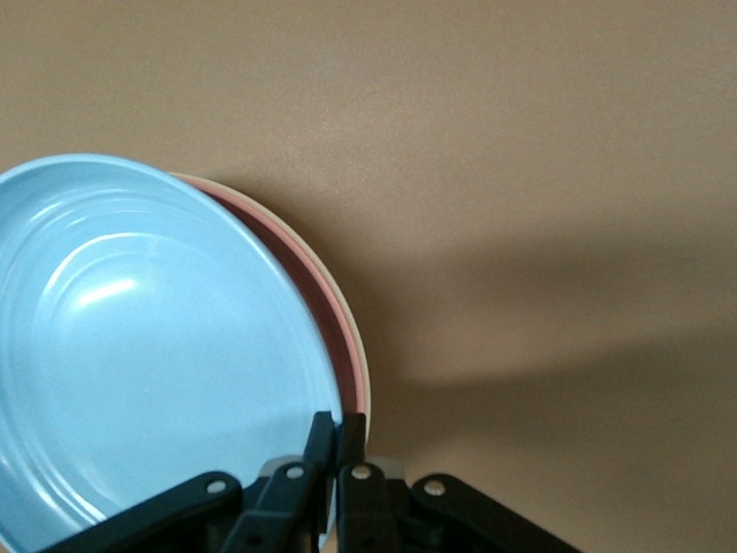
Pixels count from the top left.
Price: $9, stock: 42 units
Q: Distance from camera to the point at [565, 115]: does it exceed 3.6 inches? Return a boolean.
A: true
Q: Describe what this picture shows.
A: A black gripper is at the edge of a stack of round dishes, with a light blue one on top and pink and beige rims showing beneath, on a plain tan surface.
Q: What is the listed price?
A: $9
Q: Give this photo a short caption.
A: Gripper over stacked plates
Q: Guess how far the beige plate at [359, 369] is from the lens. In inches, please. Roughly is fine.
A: 7 inches
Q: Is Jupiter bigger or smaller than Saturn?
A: Jupiter is bigger than Saturn.
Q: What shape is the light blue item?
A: Round
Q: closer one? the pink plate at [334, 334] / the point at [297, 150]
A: the pink plate at [334, 334]
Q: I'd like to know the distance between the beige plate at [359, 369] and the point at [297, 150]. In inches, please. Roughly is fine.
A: 4 inches
